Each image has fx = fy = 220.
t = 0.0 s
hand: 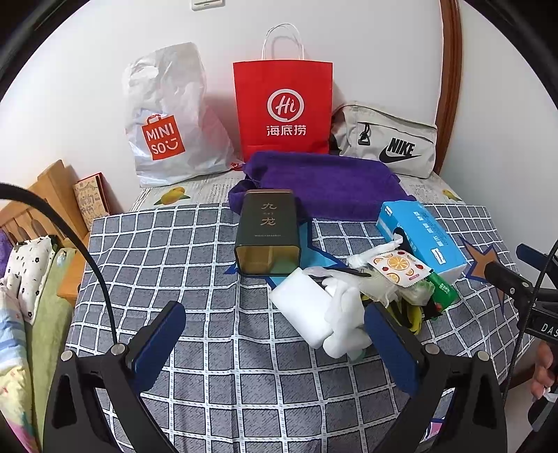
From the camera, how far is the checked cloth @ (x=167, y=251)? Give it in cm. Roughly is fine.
32 cm
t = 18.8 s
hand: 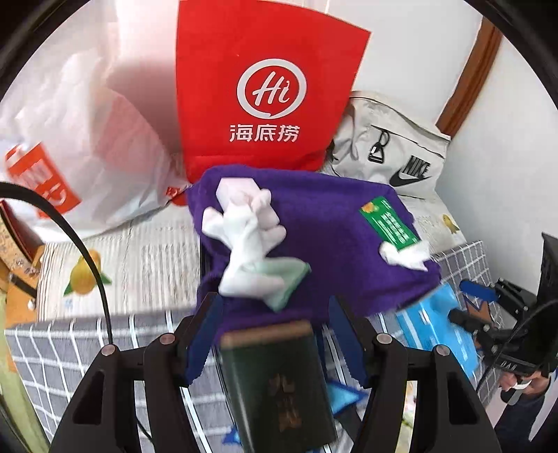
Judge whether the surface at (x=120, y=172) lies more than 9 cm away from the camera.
Yes
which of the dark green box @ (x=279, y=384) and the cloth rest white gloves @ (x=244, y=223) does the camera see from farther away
The cloth rest white gloves
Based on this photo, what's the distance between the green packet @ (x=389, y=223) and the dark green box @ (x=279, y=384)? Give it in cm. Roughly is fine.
30 cm
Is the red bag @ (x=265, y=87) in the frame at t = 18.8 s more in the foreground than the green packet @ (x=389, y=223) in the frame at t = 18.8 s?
Yes
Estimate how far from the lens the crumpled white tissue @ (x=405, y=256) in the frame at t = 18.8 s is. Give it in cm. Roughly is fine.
28 cm
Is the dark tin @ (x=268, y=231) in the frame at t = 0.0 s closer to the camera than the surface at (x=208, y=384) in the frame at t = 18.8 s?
No
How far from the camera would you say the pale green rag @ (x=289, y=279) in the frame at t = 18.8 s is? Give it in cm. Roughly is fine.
24 cm
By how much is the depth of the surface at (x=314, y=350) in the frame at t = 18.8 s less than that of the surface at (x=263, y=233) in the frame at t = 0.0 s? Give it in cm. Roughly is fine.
10 cm
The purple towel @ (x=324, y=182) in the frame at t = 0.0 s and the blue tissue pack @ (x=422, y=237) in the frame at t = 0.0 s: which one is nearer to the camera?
The blue tissue pack
